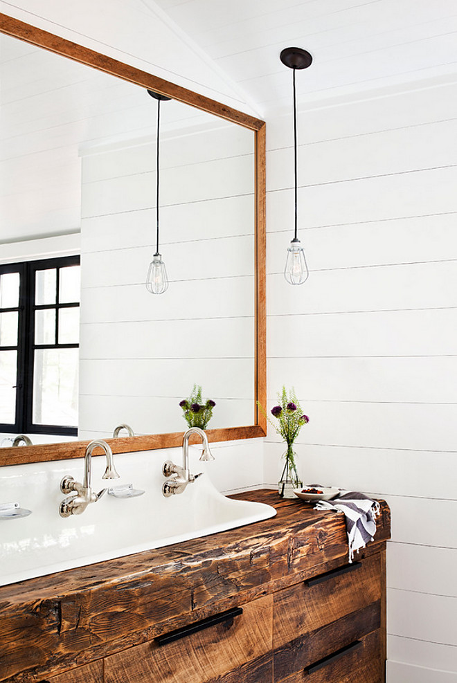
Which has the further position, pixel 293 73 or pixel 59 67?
pixel 293 73

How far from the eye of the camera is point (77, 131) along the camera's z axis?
221 centimetres

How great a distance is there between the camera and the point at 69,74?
2182mm

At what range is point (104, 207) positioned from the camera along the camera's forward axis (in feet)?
7.48

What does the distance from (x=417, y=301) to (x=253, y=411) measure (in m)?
0.81

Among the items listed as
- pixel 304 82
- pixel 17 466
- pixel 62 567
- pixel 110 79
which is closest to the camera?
pixel 62 567

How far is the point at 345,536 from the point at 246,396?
750 mm

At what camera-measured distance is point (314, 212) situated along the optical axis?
9.21 feet

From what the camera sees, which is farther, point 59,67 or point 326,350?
point 326,350

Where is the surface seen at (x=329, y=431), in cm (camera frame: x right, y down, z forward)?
(42, 37, 274)

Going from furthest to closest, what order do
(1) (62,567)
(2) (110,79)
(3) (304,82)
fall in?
(3) (304,82), (2) (110,79), (1) (62,567)

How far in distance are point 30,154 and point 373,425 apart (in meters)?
1.60

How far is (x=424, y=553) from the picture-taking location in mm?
2512

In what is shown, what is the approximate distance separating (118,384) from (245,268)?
845 millimetres

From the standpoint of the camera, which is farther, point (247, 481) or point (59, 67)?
point (247, 481)

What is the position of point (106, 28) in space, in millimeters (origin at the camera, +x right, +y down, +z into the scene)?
(-424, -1085, 2318)

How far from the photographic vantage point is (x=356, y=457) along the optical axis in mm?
2678

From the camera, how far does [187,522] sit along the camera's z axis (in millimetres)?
2334

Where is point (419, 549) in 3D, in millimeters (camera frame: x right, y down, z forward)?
(722, 786, 2521)

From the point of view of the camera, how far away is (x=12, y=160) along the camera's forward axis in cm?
199

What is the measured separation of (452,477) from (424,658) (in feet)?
2.27

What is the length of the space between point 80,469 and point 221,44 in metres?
1.71

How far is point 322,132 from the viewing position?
2805 mm
